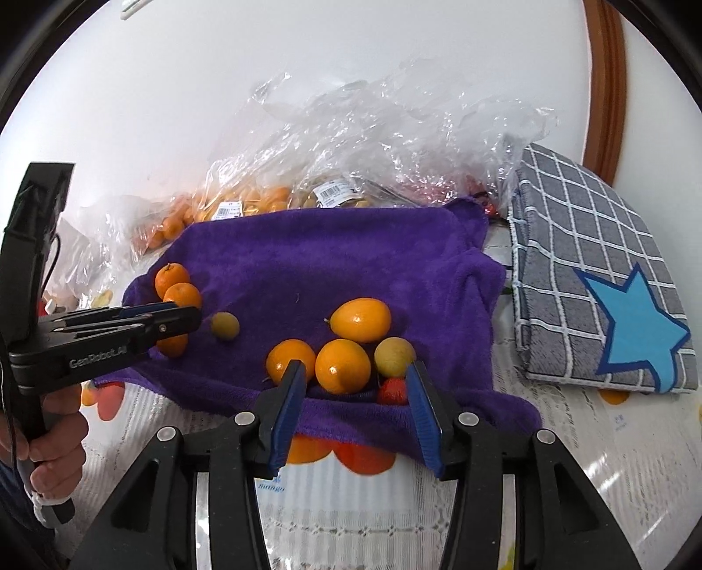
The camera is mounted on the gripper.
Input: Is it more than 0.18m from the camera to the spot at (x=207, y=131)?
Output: yes
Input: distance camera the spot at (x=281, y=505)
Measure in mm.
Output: Depth: 120mm.
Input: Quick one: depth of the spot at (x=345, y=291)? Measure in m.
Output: It's about 0.232m away.
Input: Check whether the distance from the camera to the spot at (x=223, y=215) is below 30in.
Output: yes
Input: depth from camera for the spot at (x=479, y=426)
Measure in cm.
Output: That's 7.1cm.
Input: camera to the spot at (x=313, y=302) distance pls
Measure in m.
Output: Approximately 0.226m.
